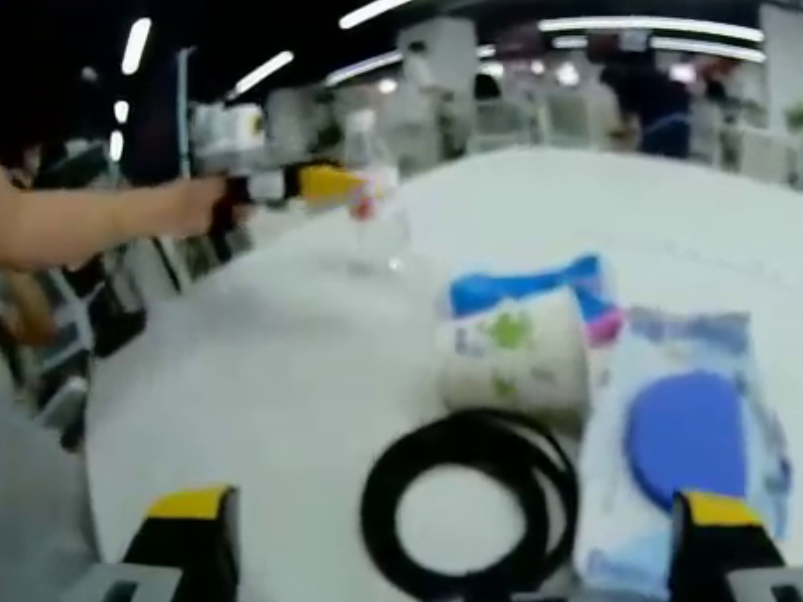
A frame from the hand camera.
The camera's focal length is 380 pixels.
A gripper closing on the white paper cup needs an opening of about 3 in.
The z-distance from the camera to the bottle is 15 in.
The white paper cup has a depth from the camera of 7 in.
